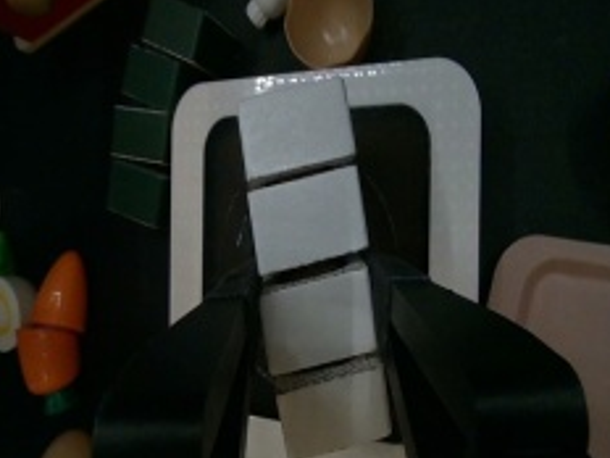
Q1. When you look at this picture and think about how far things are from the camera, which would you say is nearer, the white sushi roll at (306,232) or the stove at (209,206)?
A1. the white sushi roll

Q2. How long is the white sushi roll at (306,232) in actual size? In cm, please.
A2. 3.4 cm

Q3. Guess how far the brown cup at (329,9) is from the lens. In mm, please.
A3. 219 mm

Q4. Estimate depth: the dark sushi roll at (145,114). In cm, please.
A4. 24.5 cm

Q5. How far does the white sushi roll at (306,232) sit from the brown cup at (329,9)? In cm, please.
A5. 12.5 cm

